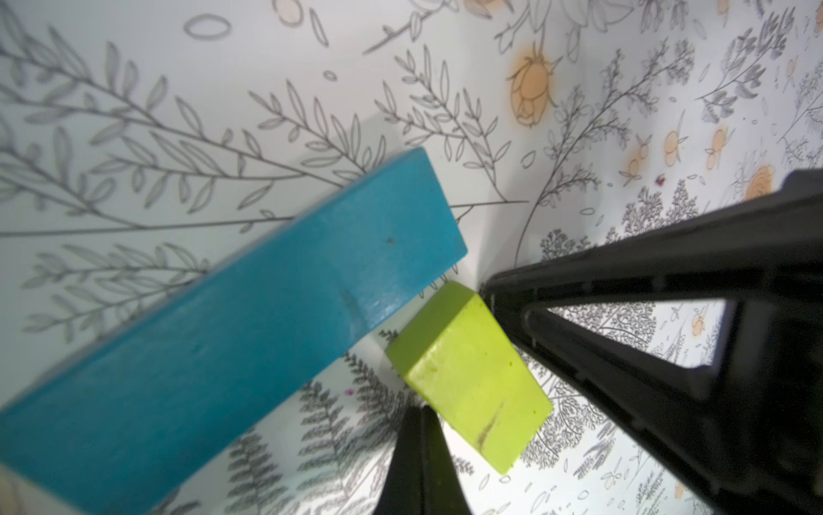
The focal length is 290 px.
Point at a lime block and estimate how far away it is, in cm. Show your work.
Pixel: (467, 379)
Edges: (440, 415), (510, 342)
Span in pixels = √((510 − 440)² + (415 − 342)²) = 101 px
True span ≈ 2.9 cm
Depth = focal length × true span / span in pixels = 290 × 2.9 / 101 = 8.3 cm
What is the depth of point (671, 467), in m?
0.068
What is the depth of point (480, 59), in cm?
8.5
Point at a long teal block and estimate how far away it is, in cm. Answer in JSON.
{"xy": [250, 320], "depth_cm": 5.7}
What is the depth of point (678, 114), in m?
0.135
